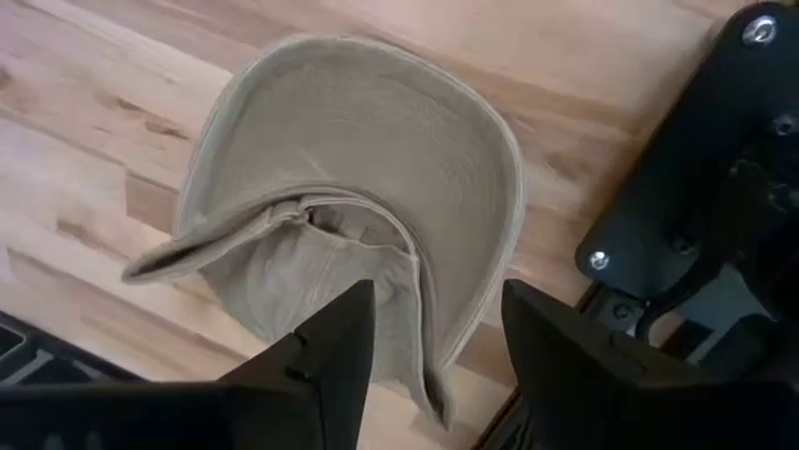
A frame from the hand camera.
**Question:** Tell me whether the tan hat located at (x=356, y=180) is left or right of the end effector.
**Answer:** Left

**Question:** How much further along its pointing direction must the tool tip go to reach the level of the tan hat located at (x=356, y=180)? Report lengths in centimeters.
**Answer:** 11.9 centimeters

